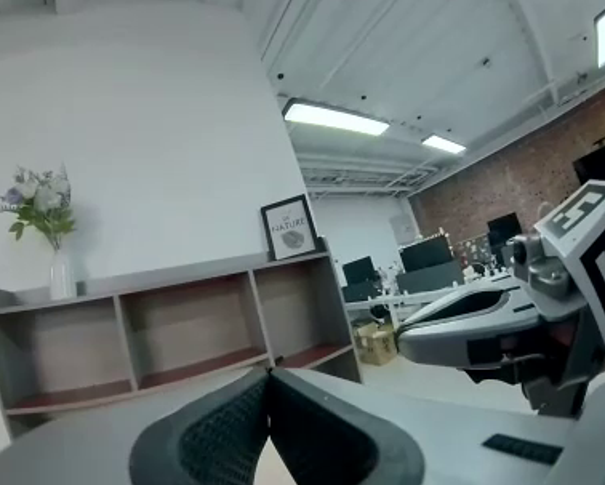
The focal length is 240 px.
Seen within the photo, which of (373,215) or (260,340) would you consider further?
(373,215)

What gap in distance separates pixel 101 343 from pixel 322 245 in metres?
0.71

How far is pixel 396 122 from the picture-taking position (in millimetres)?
3598

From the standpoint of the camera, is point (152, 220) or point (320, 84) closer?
point (152, 220)

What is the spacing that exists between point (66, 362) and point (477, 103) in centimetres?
544.1

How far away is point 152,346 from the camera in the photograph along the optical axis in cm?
54.4

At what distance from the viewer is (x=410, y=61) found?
2350 mm

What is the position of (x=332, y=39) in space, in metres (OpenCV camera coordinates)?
(0.317, -1.839, 1.851)

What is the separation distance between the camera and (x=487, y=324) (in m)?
0.14

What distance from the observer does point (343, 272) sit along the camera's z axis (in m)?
4.34

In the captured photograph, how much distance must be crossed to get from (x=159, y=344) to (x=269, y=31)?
2259mm

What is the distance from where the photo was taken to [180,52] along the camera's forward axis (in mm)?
907

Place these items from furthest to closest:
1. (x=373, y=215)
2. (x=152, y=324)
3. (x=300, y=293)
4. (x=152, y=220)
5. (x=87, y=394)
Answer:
(x=373, y=215), (x=300, y=293), (x=152, y=220), (x=152, y=324), (x=87, y=394)

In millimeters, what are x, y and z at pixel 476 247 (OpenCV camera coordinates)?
(2073, 44, 2630)

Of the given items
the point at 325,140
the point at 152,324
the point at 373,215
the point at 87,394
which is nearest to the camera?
the point at 87,394

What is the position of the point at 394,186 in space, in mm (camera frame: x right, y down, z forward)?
(2285, -1382, 5850)

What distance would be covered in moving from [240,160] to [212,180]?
151 mm

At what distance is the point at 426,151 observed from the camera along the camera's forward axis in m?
4.75

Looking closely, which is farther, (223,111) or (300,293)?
(223,111)

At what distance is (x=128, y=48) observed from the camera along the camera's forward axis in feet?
2.53

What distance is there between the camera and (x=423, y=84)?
2.79m

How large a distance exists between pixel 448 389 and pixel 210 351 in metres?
2.41

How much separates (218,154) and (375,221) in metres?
5.23
